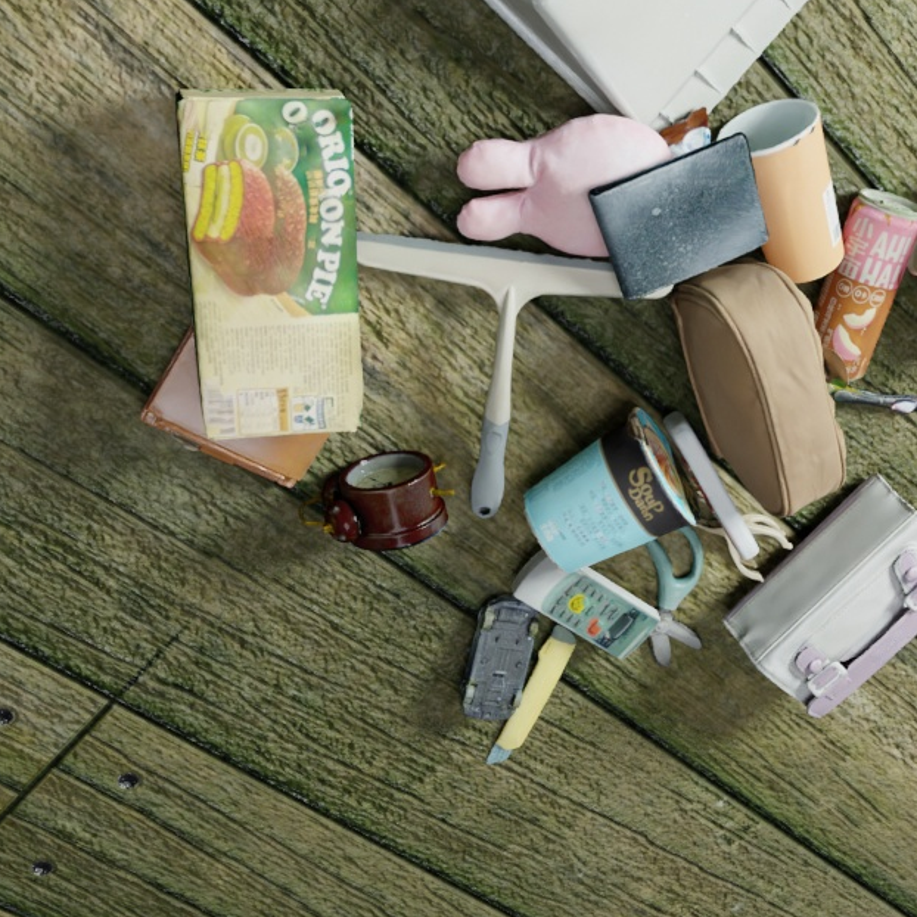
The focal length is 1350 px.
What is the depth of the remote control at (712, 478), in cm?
113.9
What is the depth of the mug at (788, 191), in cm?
103.0
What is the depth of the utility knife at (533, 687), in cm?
125.2
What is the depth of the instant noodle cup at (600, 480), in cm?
111.6
